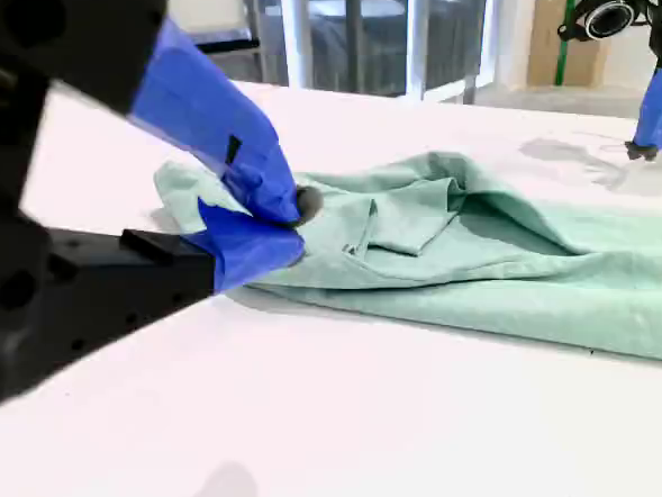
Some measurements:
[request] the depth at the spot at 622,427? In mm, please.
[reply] 185 mm.
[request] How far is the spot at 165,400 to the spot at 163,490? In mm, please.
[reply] 46 mm.
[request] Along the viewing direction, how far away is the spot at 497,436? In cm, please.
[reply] 18.6 cm.
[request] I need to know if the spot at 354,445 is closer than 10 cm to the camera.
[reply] No.
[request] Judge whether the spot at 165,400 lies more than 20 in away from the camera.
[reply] No.
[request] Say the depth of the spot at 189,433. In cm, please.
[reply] 20.1 cm.
